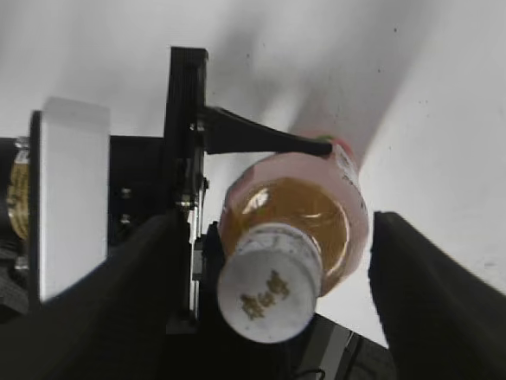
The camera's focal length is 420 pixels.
Q: How far left or right, up or down, and forward or back must the fingertips move to reach the cap? Roughly is fine.
A: 1 mm left; 8 mm down; 5 mm back
Q: How much approach distance remains between the fingertips and the bottle? Roughly is fine.
A: 14 mm
Q: left/right distance from the fingertips to the bottle
Roughly is fine.
A: 12 mm right
